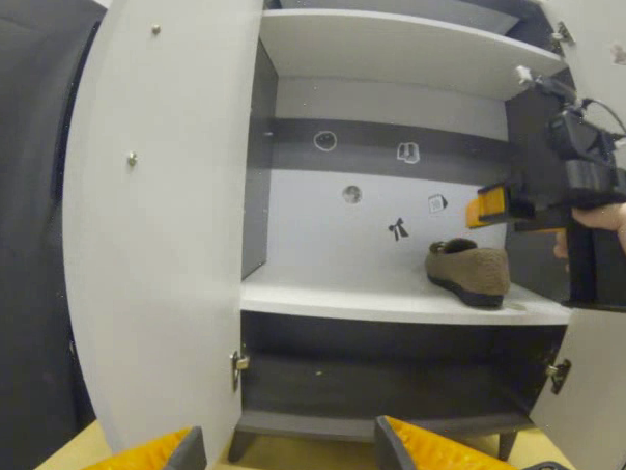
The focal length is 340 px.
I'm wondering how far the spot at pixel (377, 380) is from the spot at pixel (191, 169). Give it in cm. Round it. roughly 45 cm
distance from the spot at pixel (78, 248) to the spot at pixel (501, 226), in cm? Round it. I'd say 67 cm.
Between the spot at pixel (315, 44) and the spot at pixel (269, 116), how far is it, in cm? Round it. 17 cm
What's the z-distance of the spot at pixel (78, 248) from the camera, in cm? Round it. Roughly 12 cm from the viewpoint.
